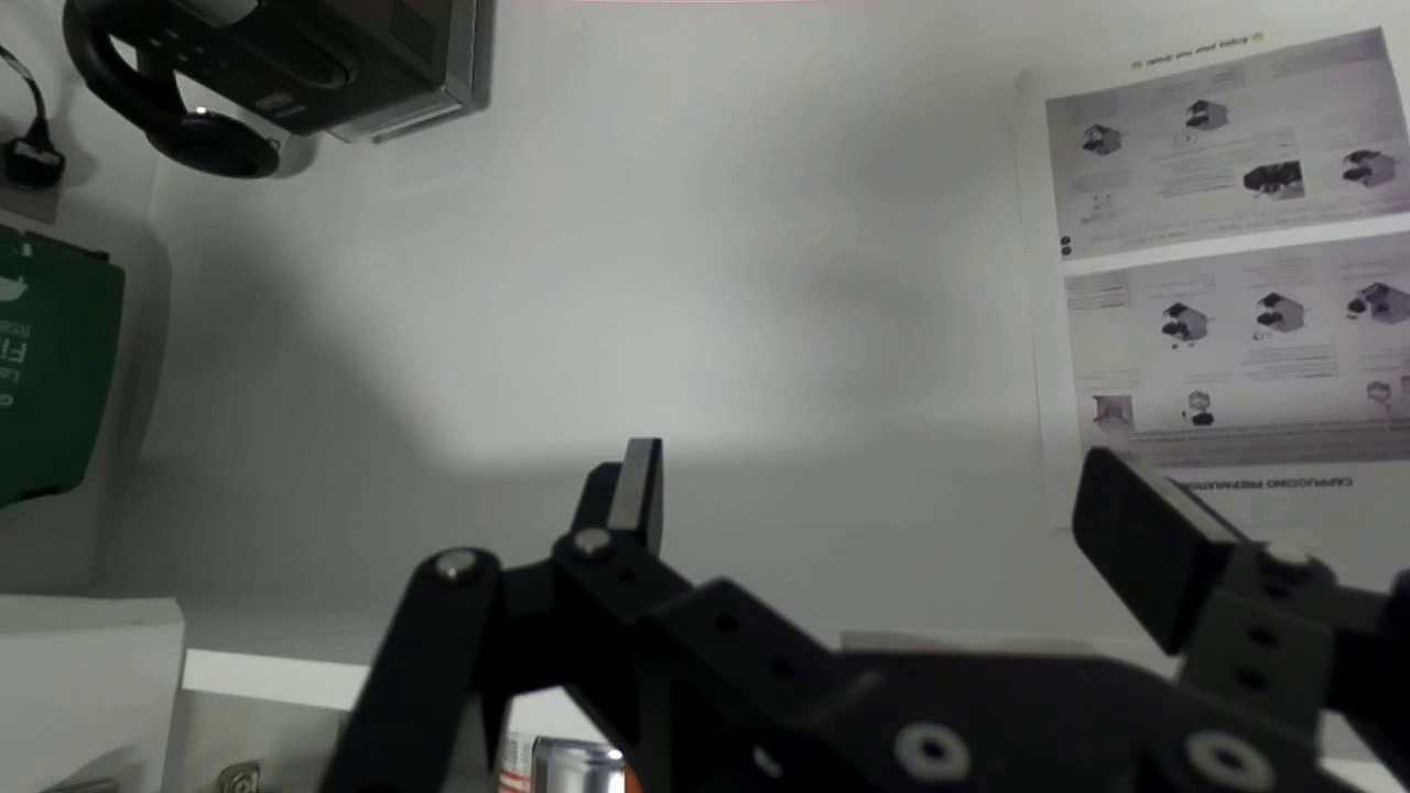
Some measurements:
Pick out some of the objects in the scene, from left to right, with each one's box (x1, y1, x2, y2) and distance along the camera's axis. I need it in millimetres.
- dark green box: [0, 226, 124, 507], 781 mm
- paper instruction sheet: [1017, 11, 1410, 552], 438 mm

